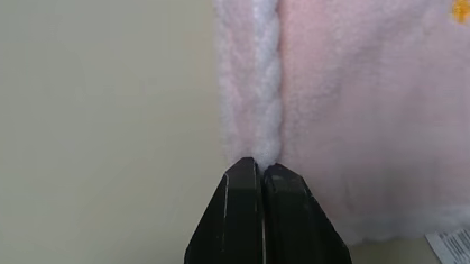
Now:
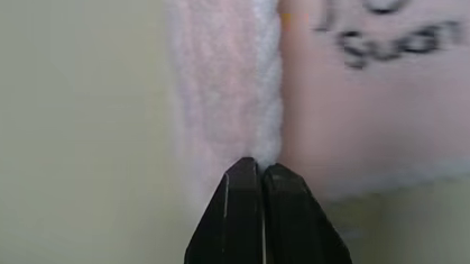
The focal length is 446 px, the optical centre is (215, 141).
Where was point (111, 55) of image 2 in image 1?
[90, 79]
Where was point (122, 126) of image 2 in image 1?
[101, 159]
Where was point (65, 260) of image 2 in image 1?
out of view
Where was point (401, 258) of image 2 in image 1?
out of view
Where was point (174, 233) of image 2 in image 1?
out of view
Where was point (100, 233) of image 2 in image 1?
out of view
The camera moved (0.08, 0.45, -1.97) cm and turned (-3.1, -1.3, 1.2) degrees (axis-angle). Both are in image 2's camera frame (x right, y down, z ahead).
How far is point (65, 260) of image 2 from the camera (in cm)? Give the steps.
In image 1: out of view, so can't triangulate
Depth by eye ≈ 17.3 cm
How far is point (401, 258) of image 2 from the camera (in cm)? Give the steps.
In image 1: out of view, so can't triangulate
Depth by eye ≈ 17.0 cm
